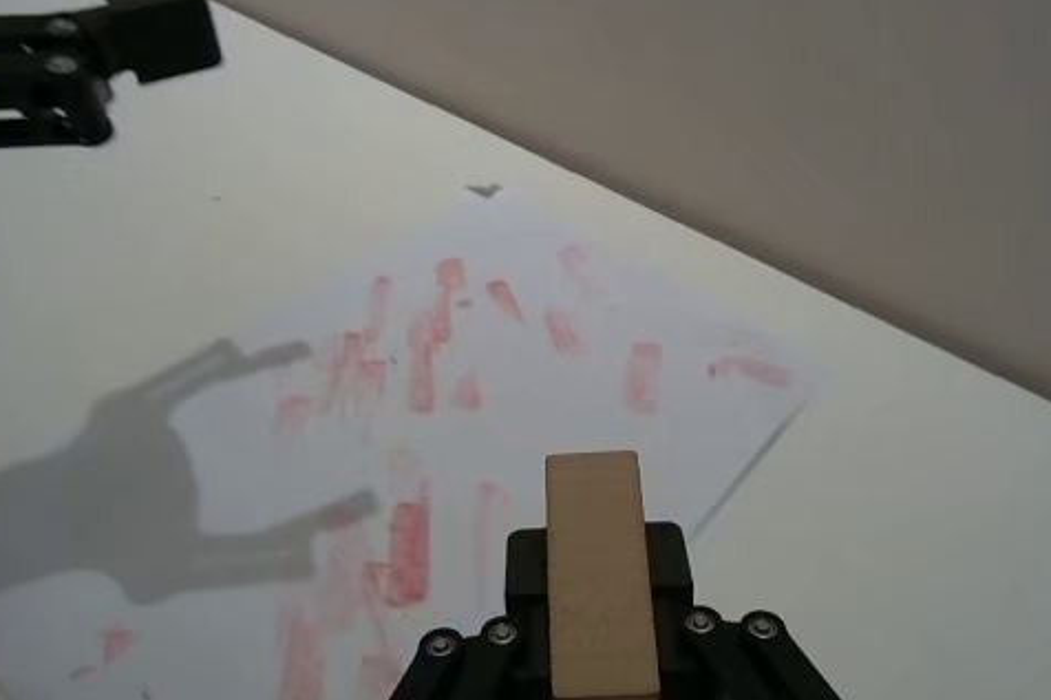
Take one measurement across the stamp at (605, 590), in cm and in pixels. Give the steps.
Physical size ~ 1.9 cm
Edge pixels: (545, 594), (655, 588)
Size in pixels = sqrt((655 - 545)**2 + (594 - 588)**2) = 110 px
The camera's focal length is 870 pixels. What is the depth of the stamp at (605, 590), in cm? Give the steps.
Distance = focal length * physical size / size in pixels = 870 * 1.9 / 110 = 15.0 cm
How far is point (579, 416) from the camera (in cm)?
35.7
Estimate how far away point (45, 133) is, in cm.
17.6
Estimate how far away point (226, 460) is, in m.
0.330
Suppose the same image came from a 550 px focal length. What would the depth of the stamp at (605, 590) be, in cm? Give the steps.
Distance = focal length * physical size / size in pixels = 550 * 1.9 / 110 = 9.5 cm
